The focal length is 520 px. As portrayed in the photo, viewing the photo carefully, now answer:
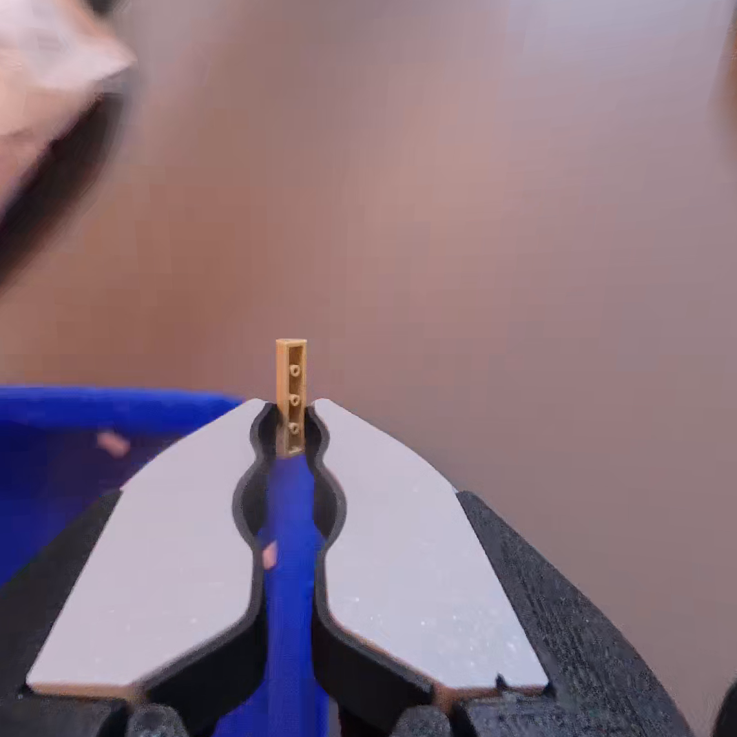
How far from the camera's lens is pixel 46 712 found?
0.164 feet

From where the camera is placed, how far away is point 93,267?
0.279 m

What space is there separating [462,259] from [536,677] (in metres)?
0.194

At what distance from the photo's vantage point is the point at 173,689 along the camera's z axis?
5.7 centimetres

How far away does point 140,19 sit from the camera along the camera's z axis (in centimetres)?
28.6

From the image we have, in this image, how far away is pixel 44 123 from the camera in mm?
255

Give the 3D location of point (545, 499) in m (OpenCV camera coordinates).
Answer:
(0.070, 0.056, 0.220)

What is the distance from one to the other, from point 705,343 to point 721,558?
0.079 metres

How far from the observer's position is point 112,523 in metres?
0.079

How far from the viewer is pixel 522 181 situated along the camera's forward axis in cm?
23.7

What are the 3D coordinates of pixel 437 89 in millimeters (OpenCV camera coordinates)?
(25, -115, 248)

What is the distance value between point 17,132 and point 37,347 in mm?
110

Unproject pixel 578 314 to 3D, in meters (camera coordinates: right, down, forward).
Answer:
(0.079, -0.018, 0.226)

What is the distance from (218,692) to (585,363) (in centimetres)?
19.5

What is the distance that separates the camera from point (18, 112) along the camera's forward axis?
0.818 feet

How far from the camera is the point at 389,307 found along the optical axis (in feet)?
0.797
